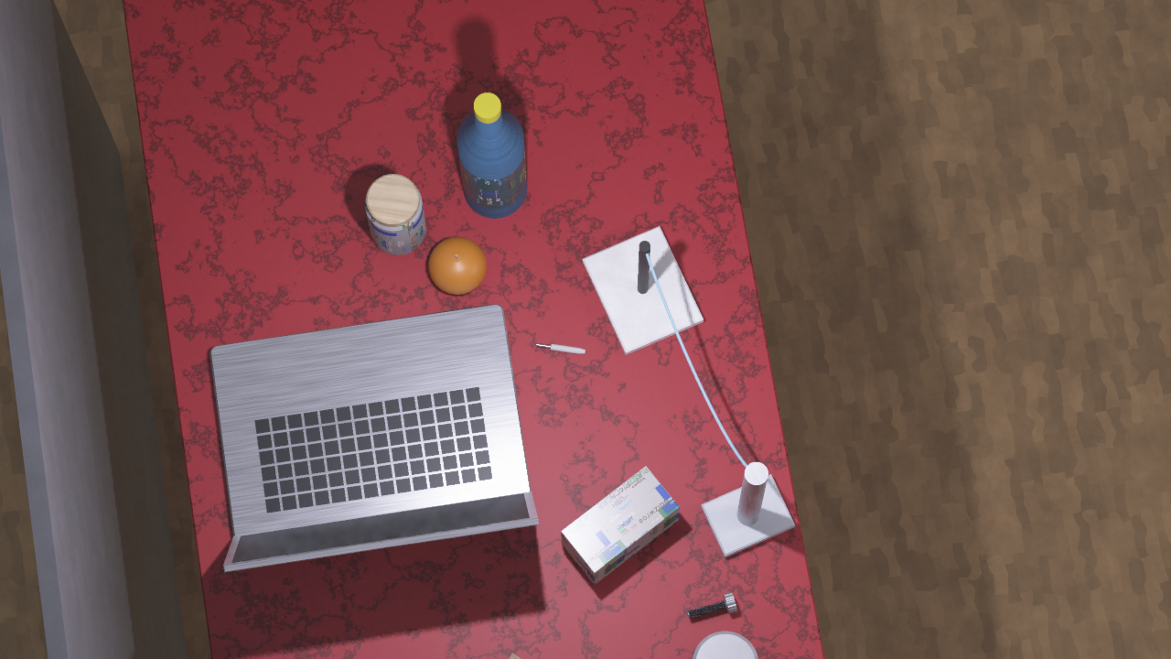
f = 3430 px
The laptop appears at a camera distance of 4.0 m.
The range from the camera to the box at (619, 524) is 3.9 m.
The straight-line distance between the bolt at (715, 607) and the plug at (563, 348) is 0.4 m.
